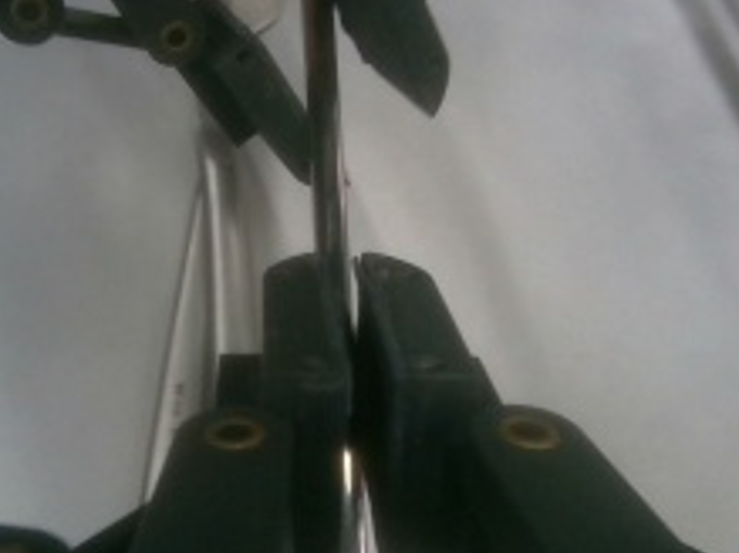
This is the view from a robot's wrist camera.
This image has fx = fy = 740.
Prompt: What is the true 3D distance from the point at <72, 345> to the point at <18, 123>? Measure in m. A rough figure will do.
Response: 0.06 m

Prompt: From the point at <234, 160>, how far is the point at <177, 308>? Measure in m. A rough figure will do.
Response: 0.04 m

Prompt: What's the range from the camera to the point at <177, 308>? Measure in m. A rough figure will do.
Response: 0.18 m

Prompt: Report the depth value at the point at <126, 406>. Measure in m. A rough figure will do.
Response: 0.18 m

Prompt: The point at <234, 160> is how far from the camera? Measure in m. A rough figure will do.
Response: 0.19 m

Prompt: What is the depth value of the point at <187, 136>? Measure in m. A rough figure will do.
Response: 0.19 m

